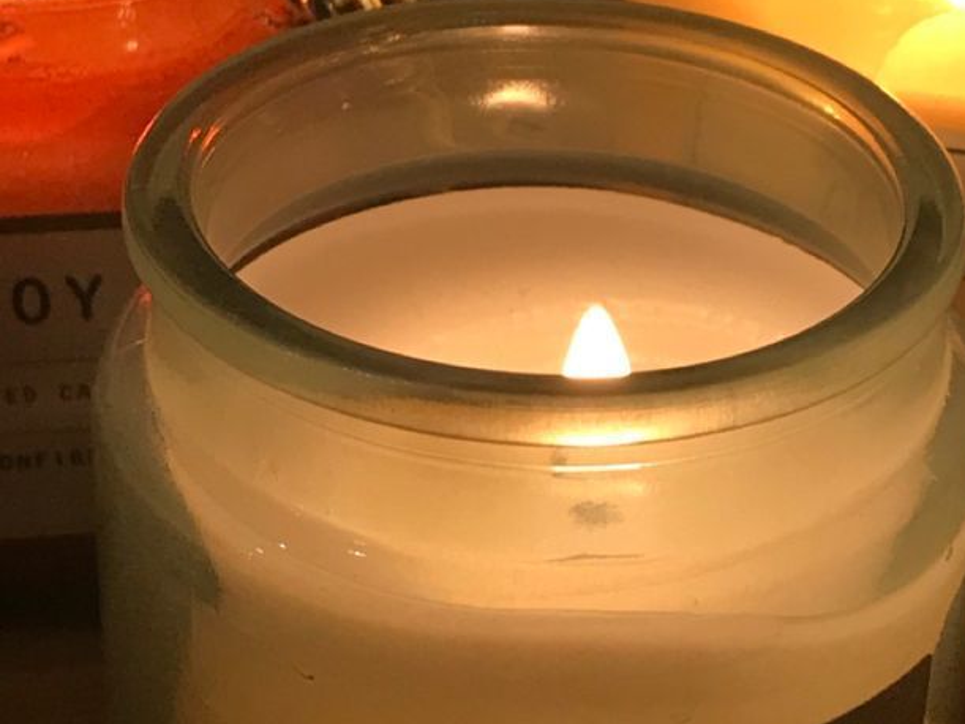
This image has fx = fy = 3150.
the jar lip near 460,388 z-depth: 28.3 centimeters
longest side of the jar lip near 460,388: 8.0 centimeters
